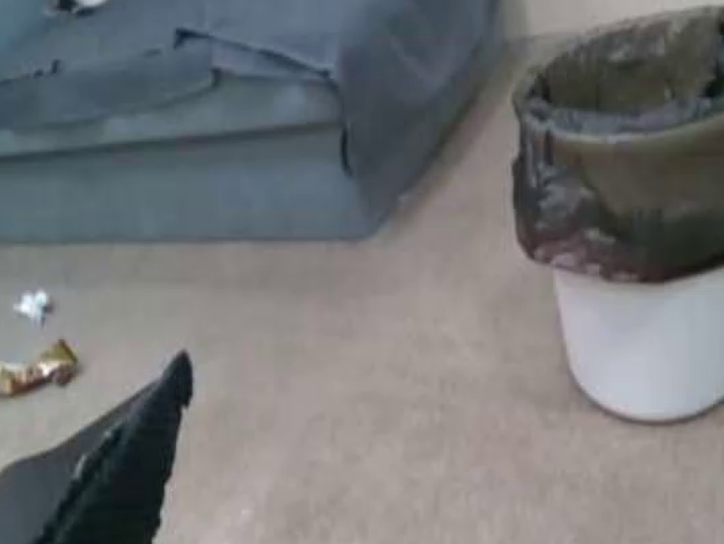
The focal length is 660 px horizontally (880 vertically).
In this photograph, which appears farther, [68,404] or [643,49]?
[68,404]

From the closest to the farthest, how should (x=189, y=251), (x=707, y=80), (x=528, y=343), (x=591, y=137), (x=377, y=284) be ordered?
(x=591, y=137), (x=707, y=80), (x=528, y=343), (x=377, y=284), (x=189, y=251)

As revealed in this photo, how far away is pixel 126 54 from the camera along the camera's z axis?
4.054ft

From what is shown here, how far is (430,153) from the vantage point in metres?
1.321

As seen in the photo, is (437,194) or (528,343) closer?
(528,343)

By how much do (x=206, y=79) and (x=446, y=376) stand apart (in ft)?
1.935

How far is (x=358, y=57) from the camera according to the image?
1035mm

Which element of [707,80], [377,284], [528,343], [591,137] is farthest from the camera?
[377,284]

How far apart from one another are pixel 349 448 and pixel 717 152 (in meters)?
0.446

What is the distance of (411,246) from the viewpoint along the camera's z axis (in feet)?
3.584

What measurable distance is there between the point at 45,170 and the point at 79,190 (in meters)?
0.090

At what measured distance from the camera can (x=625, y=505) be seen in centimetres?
59.1

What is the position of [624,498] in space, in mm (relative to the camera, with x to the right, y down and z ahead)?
(245, 159, 597)

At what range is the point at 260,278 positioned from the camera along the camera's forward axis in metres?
1.164

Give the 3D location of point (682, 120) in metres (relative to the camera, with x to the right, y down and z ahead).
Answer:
(0.259, -0.092, 0.532)

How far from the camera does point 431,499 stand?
66.8 cm

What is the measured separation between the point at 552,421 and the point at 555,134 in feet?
0.796

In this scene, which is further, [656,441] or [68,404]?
[68,404]

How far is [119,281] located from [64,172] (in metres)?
0.278

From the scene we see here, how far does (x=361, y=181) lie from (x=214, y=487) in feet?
1.564

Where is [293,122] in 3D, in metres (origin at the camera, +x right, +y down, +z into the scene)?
(-0.110, -0.177, 1.103)

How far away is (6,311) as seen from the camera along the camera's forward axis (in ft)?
4.627

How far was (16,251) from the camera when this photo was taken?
5.480 feet
